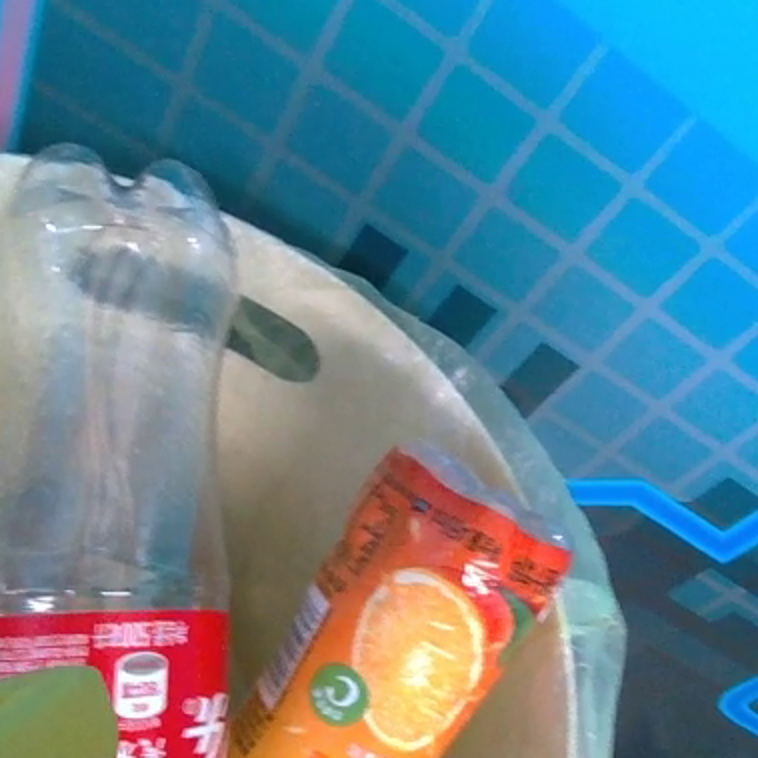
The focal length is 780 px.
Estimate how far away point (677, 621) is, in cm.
43.3
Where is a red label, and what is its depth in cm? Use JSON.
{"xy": [163, 661], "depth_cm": 16.8}
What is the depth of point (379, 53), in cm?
25.9
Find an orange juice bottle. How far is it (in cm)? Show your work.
Pixel: (439, 575)
Opposite edges: (286, 647), (443, 751)
Apparent size = √((443 - 286)² + (751 - 647)²) = 188 px
Actual size ≈ 5.2 cm
Depth = focal length · actual size / apparent size = 780 · 5.2 / 188 = 21.6 cm
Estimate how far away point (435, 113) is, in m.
0.270
